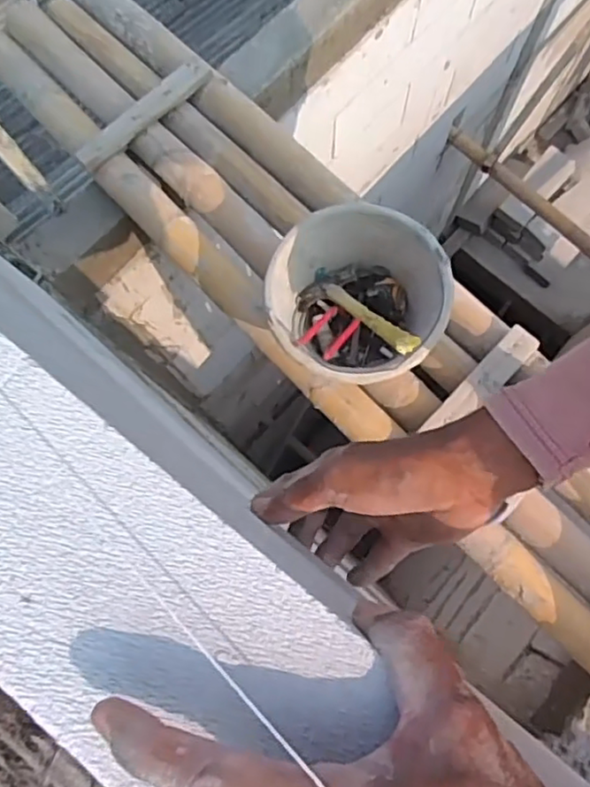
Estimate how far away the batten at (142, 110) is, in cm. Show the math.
Endpoints: (81, 164), (207, 64)
Actual span ≈ 28.0 cm
Apparent span = sqrt((207 - 81)^2 + (164 - 64)^2) = 161 px
Focal length ≈ 640 px
Depth = focal length * actual span / apparent span = 640 * 28.0 / 161 = 111.3 cm
